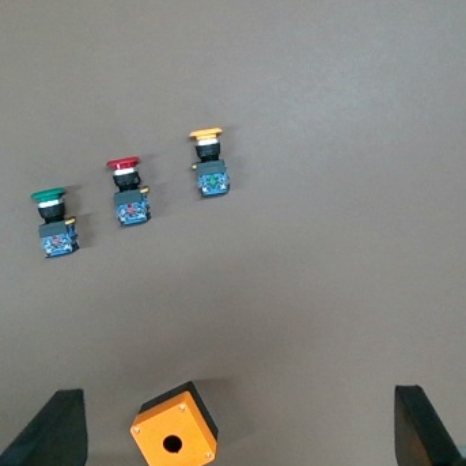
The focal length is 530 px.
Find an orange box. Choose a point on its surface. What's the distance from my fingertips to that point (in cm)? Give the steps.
Where the fingertips would meet: at (240, 397), depth ≈ 16.4 cm
Orange box: at (173, 431), depth ≈ 59.6 cm
Ahead = object depth - fingertip depth = 59.6 - 16.4 = 43.2 cm
Right of the fingertips ≈ -10.5 cm
Down from the fingertips ≈ 19.7 cm
Total distance = sqrt(ahead^2 + right^2 + down^2) = sqrt(43.2^2 + (-10.5)^2 + 19.7^2) = 48.6 cm
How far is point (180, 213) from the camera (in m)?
0.64
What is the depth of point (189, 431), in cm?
59.7
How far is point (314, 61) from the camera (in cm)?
63.2
